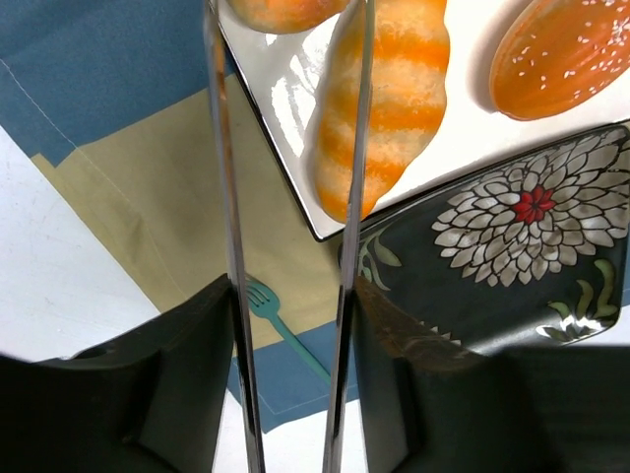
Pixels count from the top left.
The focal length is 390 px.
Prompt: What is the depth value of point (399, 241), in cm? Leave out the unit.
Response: 26.4

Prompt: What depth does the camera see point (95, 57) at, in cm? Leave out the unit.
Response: 19.0

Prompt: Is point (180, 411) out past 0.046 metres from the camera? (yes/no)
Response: Yes.

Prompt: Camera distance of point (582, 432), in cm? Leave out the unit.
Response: 2.9

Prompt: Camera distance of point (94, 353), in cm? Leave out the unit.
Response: 7.6

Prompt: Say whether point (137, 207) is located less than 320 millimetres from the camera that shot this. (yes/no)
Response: Yes.

